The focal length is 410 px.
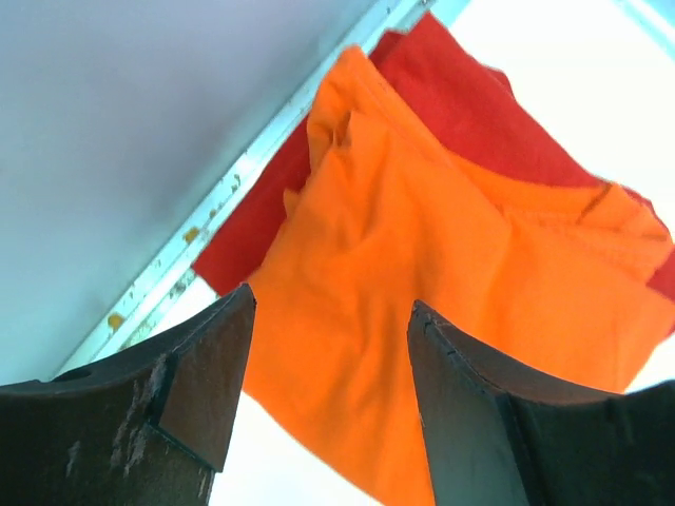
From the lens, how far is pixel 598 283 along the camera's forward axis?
236 mm

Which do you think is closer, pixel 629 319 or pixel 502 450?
pixel 502 450

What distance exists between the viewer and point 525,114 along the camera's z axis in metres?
0.25

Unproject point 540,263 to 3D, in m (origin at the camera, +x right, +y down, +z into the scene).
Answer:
(0.116, 0.003, 0.237)

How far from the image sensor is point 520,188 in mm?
258

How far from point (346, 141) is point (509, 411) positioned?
0.18m

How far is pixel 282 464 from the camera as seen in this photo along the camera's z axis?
0.956 ft

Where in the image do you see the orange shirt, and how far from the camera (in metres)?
(442, 275), 0.222 metres

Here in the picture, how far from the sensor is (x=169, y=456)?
0.09 m

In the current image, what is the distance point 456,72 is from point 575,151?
106 mm

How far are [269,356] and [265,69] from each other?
170 mm

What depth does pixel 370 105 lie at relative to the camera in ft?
0.75

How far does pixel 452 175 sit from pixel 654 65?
7.39 inches

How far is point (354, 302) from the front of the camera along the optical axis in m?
0.23

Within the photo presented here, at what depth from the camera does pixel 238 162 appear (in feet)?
1.05

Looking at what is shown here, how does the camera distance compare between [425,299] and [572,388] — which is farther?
[425,299]

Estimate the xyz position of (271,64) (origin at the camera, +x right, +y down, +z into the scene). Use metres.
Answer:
(-0.042, -0.117, 0.249)

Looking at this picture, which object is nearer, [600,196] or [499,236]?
[499,236]
